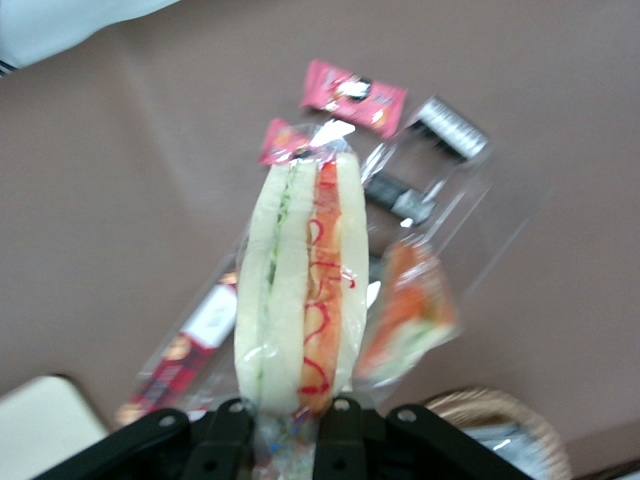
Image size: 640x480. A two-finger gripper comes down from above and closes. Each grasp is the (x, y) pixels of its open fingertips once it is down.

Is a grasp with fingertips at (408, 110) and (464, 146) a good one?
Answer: No

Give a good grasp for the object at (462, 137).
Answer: [[428, 151], [458, 111]]

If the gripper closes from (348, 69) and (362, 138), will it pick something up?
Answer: Yes

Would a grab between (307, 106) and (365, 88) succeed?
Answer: No

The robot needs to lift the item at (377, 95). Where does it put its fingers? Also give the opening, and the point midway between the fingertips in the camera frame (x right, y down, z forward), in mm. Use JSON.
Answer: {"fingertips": [[338, 129], [364, 75]], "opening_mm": 75, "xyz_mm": [34, -176, 491]}

